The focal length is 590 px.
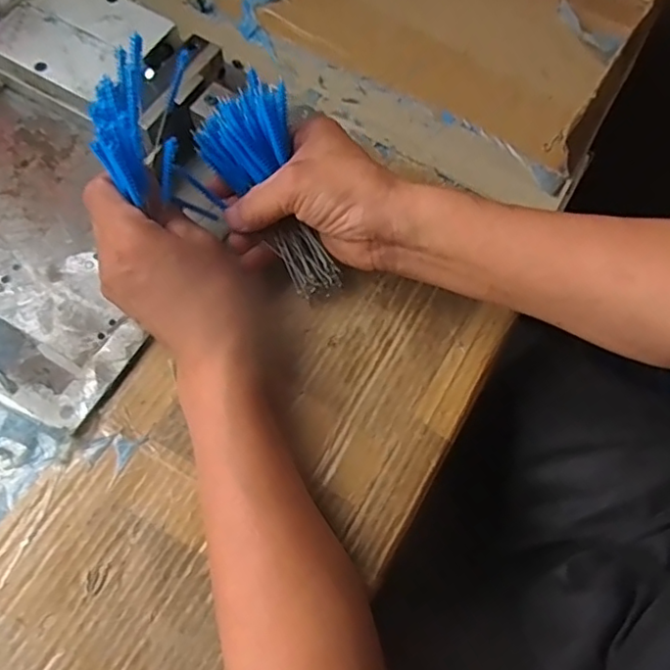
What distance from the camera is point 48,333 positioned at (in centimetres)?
40.6

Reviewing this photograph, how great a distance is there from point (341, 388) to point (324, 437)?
1.45 inches

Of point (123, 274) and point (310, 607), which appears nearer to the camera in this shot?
point (310, 607)

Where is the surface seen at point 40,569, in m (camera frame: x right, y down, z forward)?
(-0.177, 0.141, 0.351)

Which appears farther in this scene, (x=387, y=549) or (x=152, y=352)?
(x=152, y=352)

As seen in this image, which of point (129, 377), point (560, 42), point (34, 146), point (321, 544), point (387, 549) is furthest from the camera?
point (560, 42)

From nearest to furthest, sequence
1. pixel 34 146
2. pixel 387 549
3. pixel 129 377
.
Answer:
pixel 387 549, pixel 129 377, pixel 34 146

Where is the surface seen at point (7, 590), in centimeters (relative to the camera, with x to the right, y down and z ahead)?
(-19.3, 15.1, 34.4)

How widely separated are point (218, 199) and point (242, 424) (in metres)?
0.162

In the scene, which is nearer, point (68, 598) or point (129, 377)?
point (68, 598)

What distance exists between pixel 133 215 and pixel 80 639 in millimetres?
248

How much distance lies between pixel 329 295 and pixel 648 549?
296 millimetres

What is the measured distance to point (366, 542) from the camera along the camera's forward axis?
36.5 centimetres

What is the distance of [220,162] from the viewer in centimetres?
38.9

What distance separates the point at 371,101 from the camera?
1.655 feet

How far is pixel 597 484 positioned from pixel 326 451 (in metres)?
0.227

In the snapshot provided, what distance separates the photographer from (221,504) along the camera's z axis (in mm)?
319

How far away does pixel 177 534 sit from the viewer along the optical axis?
363 millimetres

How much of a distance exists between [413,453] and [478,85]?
33.5cm

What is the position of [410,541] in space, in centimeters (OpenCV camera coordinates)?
(5.9, 15.9, 44.3)

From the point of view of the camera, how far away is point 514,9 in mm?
565

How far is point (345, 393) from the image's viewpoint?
15.95 inches

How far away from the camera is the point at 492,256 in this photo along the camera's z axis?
346mm
